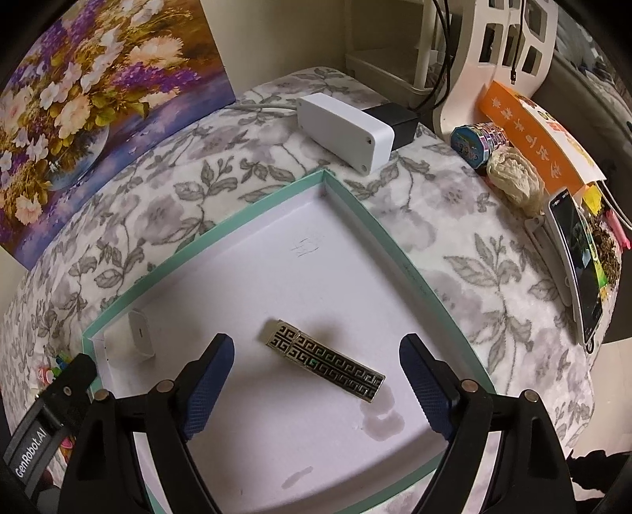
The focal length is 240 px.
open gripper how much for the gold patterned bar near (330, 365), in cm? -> 1.9 centimetres
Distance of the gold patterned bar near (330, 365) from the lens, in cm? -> 14.4 centimetres
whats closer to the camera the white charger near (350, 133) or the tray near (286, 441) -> the tray
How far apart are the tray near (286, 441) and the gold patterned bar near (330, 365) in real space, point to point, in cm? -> 6.9 centimetres
